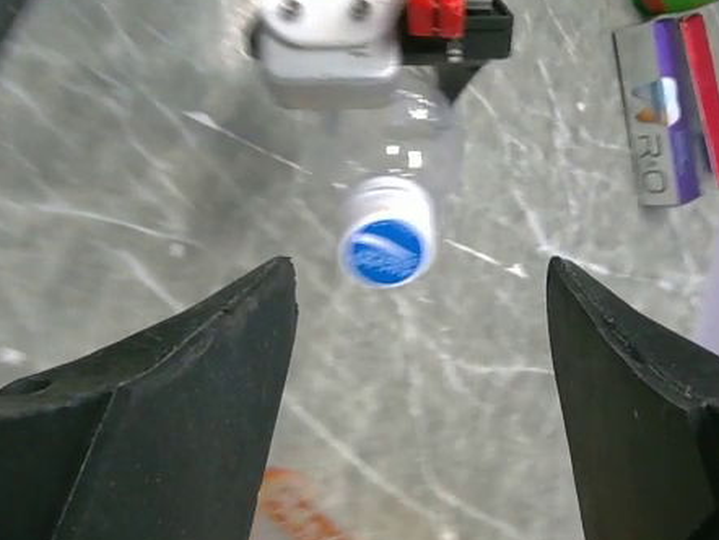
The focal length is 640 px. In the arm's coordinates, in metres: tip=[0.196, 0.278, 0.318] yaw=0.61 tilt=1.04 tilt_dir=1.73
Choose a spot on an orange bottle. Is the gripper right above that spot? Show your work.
Orange bottle: at (298, 539)
Where the gripper would land: (147, 229)
Error right in the image ~ 0.059 m
Error up in the image ~ -0.169 m
Image right, in the arm's axes = (cos(yaw), sin(yaw)) = (cos(0.61), sin(0.61)) = (0.820, 0.573)
Image up, in the arm's axes = (-sin(yaw), cos(yaw)) = (-0.573, 0.820)
Move = error right * image right + error up * image up = 0.059 * (0.820, 0.573) + (-0.169) * (-0.573, 0.820) = (0.145, -0.105) m
Goal = tip + move = (0.196, 0.278) + (0.145, -0.105) = (0.341, 0.173) m
Length of the move = sqrt(0.145**2 + (-0.105)**2) = 0.179 m
Lined up (within 0.02 m)? 0.179 >= 0.02, so no
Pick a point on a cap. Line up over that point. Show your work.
Cap: at (384, 249)
Where the gripper would land: (147, 229)
Error right in the image ~ 0.021 m
Error up in the image ~ 0.001 m
Image right, in the arm's axes = (cos(yaw), sin(yaw)) = (cos(0.61), sin(0.61)) = (0.820, 0.573)
Image up, in the arm's axes = (-sin(yaw), cos(yaw)) = (-0.573, 0.820)
Move = error right * image right + error up * image up = 0.021 * (0.820, 0.573) + 0.001 * (-0.573, 0.820) = (0.017, 0.013) m
Goal = tip + move = (0.196, 0.278) + (0.017, 0.013) = (0.213, 0.291) m
Length of the move = sqrt(0.017**2 + 0.013**2) = 0.021 m
Already lined up (within 0.02 m)? 0.021 >= 0.02, so no
